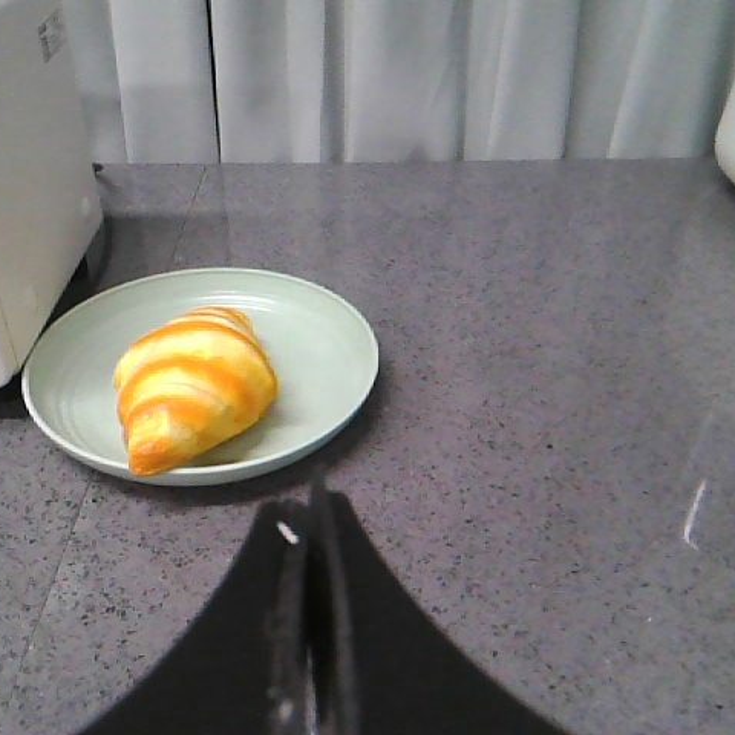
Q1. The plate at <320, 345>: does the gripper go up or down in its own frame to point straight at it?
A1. Go down.

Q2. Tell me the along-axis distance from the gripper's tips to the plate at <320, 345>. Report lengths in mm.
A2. About 331 mm along the axis.

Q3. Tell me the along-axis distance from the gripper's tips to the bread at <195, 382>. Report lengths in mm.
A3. About 229 mm along the axis.

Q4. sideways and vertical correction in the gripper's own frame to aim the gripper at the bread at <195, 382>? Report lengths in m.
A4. Shift 0.050 m to the left and 0.068 m down.

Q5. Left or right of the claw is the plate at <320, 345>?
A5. Looks like right.

